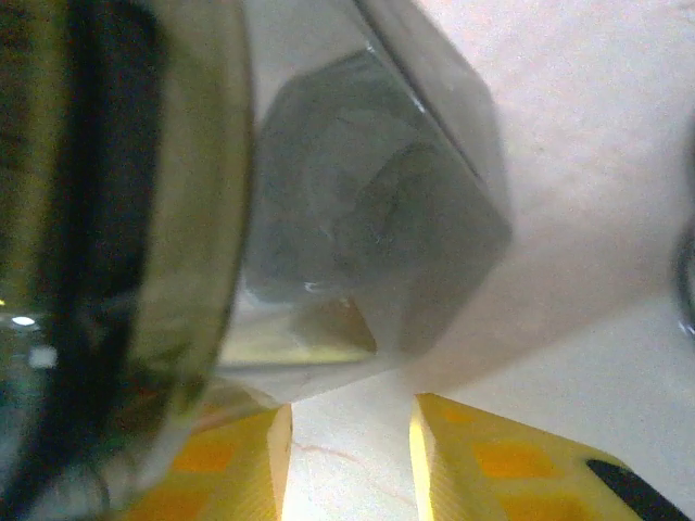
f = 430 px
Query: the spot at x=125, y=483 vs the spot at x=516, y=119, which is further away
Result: The spot at x=516, y=119.
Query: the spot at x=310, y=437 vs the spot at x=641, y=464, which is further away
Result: The spot at x=310, y=437.
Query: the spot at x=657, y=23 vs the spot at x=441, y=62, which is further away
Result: The spot at x=441, y=62.
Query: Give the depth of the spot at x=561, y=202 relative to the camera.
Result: 3.8 in.
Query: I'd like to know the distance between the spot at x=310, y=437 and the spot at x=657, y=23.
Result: 5.3 in.
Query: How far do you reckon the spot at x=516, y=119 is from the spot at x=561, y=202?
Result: 0.9 in.
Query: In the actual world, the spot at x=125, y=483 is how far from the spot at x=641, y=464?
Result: 3.9 in.
